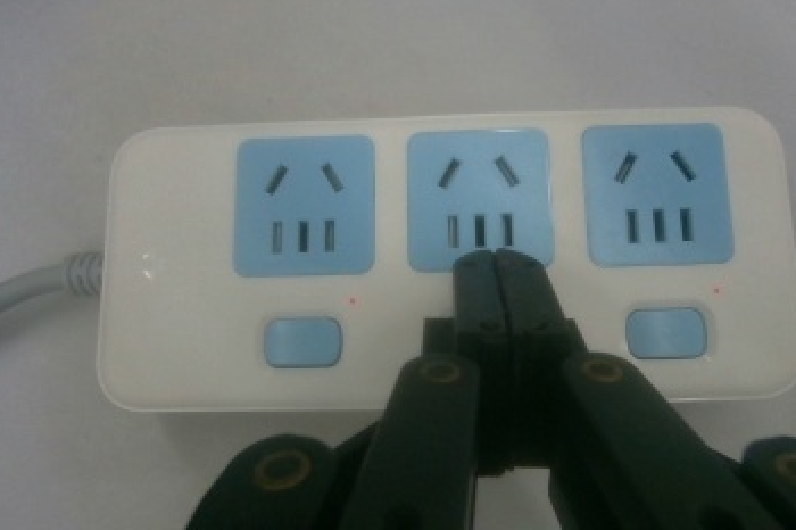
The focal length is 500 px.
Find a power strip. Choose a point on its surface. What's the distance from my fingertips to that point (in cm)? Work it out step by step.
Where the fingertips would meet: at (488, 285), depth ≈ 11.2 cm
Power strip: at (294, 228), depth ≈ 11.7 cm
Forward = object depth - fingertip depth = 11.7 - 11.2 = 0.5 cm
Right of the fingertips ≈ -4.5 cm
Down from the fingertips ≈ -1.3 cm
Straight-line distance = sqrt(forward^2 + right^2 + down^2) = sqrt(0.5^2 + (-4.5)^2 + (-1.3)^2) = 4.7 cm
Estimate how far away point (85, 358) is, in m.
0.14
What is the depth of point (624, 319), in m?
0.11
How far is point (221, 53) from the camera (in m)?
0.16
